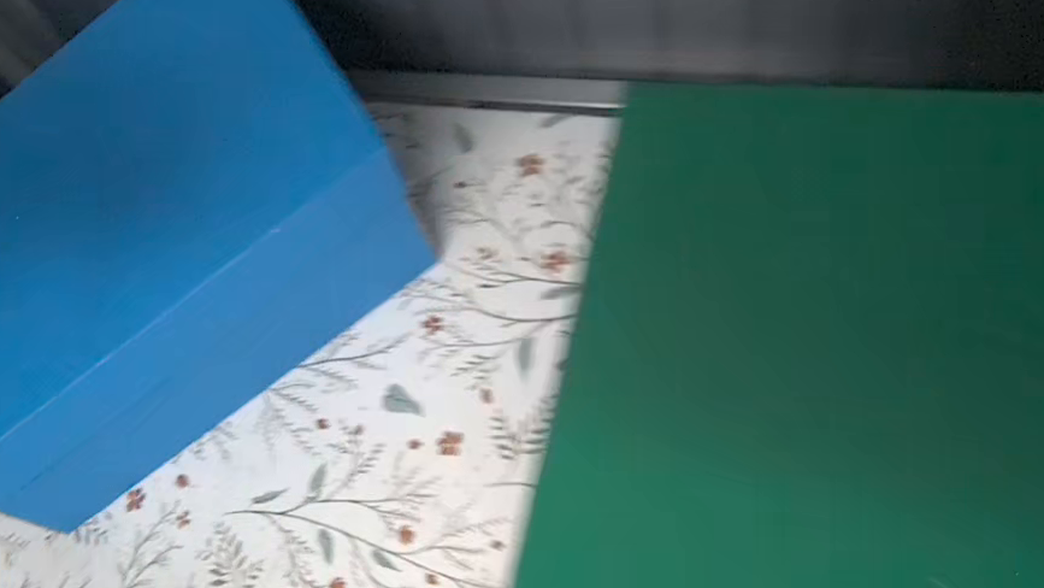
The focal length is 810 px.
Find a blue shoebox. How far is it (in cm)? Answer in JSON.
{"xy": [159, 227], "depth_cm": 49.8}
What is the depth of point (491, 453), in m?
0.507
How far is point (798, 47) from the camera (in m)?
0.523
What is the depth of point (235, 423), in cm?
57.7
